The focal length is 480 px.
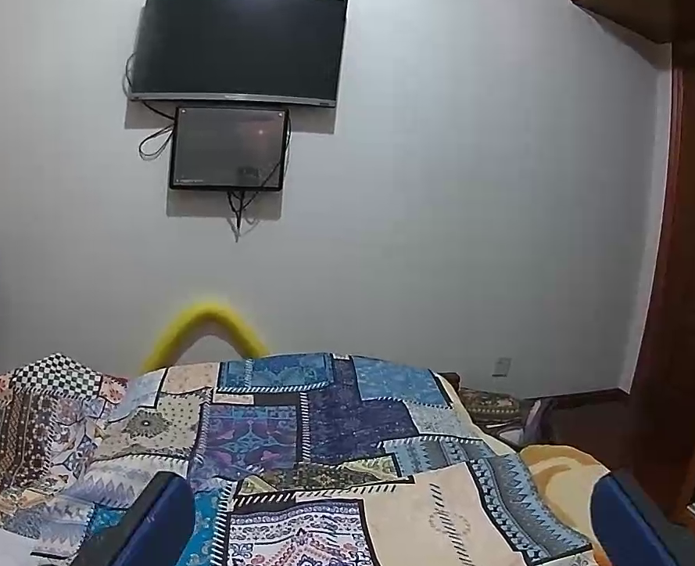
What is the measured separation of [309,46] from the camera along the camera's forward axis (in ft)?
5.116

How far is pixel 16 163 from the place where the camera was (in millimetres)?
1426

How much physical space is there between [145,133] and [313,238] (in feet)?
2.412

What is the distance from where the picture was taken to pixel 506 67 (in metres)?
1.816

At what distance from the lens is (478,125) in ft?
6.024

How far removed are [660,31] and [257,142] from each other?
6.737 feet

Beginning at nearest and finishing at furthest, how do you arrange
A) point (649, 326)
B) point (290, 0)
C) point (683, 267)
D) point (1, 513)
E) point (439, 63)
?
1. point (1, 513)
2. point (290, 0)
3. point (439, 63)
4. point (683, 267)
5. point (649, 326)

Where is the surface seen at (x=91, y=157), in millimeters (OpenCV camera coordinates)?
(-918, -465, 1507)

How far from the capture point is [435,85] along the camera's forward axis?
176.4 cm

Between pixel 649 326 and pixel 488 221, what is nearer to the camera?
pixel 488 221

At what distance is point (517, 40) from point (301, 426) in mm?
1803

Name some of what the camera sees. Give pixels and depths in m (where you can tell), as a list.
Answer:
- TV [241, 45]: 1.501 m
- patchwork cloth [316, 460]

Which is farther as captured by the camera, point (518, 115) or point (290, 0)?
point (518, 115)

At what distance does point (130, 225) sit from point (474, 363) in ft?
4.997

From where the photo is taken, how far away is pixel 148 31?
140.6 centimetres

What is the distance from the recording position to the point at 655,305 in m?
2.099

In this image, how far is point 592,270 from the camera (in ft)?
6.949

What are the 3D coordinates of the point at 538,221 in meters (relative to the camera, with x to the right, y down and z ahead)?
(0.830, -0.287, 1.991)
